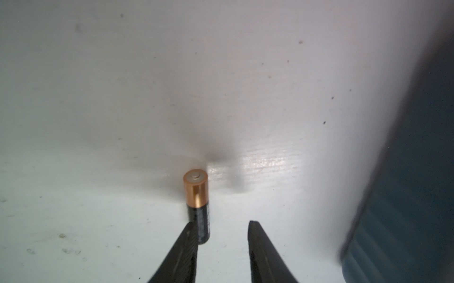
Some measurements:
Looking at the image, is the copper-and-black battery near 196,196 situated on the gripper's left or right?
Left
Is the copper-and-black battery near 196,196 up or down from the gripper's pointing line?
Up
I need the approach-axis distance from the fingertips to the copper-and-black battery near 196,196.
About 0.005 m
